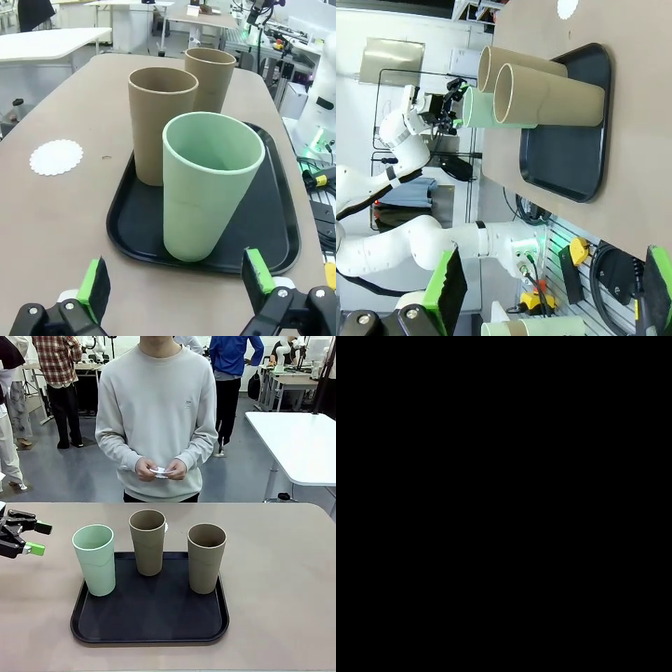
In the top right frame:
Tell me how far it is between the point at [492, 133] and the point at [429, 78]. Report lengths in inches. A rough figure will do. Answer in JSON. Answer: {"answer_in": 134}
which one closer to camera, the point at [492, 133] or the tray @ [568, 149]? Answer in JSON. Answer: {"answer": "tray @ [568, 149]"}
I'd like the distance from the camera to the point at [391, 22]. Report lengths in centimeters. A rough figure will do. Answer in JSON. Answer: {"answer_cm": 405}
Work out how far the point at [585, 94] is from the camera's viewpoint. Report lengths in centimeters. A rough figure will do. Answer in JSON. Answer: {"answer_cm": 48}
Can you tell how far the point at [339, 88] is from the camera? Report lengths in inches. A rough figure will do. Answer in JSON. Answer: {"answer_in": 157}
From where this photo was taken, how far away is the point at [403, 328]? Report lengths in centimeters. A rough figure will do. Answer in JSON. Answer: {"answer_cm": 10}
